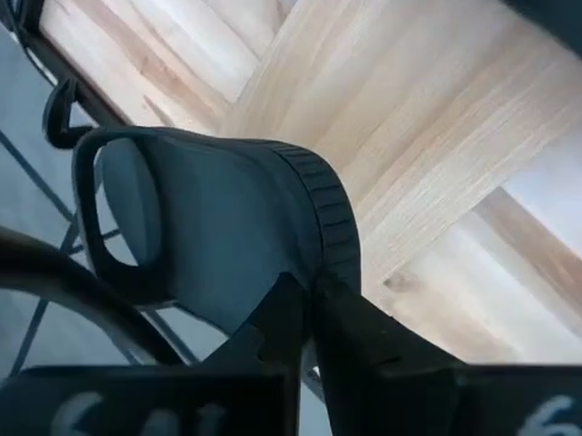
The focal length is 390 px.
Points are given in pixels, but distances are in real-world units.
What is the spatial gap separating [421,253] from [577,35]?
0.645 feet

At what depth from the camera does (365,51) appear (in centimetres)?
28.7

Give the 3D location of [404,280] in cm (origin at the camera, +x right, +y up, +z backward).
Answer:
(10.5, -5.8, -36.9)

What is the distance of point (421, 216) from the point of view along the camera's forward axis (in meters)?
0.302

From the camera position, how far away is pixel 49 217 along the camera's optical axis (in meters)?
2.294

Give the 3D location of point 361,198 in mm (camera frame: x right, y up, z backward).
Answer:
(57, 16, -321)

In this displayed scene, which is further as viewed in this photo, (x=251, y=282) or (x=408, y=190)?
(x=408, y=190)

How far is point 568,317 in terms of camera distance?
314mm

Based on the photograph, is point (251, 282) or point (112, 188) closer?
point (251, 282)

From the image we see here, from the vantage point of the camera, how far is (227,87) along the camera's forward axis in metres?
0.400

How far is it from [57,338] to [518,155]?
3.029 meters

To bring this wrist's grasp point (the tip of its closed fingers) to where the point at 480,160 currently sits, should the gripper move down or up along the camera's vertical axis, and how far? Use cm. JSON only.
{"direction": "up", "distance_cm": 5.9}

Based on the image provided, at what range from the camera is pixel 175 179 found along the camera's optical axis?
17.5cm

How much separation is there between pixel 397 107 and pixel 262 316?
0.815 feet

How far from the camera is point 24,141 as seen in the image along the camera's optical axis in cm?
218.5

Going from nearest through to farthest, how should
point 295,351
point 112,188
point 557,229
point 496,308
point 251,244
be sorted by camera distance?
point 295,351 → point 251,244 → point 112,188 → point 557,229 → point 496,308

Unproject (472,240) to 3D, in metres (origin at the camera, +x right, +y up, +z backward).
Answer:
(0.150, -0.019, -0.332)

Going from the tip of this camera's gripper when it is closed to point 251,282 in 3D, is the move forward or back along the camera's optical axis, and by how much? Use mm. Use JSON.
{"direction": "forward", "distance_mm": 37}

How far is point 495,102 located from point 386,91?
0.072 metres

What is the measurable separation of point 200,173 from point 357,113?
179 millimetres

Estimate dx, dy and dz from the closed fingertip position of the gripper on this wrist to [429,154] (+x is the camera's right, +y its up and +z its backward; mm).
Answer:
(94, 66, -177)

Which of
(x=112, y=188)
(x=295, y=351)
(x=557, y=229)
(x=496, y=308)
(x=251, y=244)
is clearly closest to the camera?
(x=295, y=351)

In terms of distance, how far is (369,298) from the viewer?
390mm

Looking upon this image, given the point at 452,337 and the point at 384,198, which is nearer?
the point at 384,198

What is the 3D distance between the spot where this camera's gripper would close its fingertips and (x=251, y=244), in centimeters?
4.0

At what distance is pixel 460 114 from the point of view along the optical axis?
0.886 ft

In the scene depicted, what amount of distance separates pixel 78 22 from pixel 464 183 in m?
0.489
